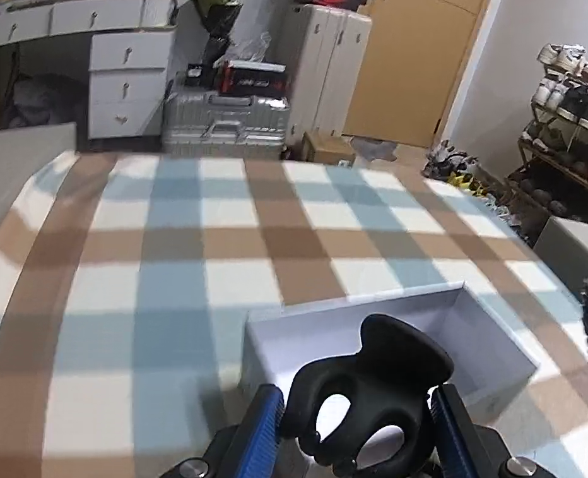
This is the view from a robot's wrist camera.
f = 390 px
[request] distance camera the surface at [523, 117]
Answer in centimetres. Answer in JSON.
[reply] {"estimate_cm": 184.7}
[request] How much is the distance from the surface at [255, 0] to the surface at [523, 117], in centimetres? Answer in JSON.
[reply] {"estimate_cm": 158.2}
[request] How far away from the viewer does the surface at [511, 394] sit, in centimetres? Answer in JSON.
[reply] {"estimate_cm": 21.7}
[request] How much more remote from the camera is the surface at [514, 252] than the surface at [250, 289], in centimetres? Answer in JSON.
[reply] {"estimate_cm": 16.1}
